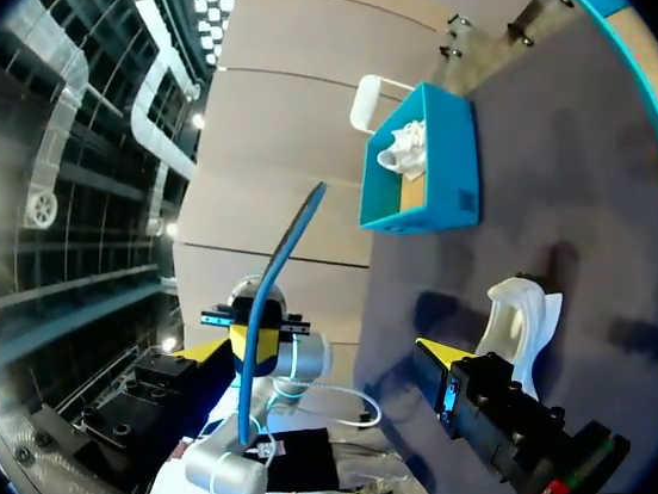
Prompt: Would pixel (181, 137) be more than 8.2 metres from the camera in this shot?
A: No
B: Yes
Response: A

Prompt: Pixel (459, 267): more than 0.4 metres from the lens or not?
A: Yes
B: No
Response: A

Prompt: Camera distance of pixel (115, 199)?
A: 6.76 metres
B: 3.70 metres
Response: B

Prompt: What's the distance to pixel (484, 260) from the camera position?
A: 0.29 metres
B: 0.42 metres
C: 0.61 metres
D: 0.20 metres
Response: B

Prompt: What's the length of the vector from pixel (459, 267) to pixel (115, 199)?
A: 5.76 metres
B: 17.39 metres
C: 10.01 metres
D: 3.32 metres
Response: A

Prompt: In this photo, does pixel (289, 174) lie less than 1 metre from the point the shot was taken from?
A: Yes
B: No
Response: B

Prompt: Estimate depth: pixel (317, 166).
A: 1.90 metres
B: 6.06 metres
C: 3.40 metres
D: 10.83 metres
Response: A

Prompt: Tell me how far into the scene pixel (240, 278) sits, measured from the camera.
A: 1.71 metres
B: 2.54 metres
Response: A

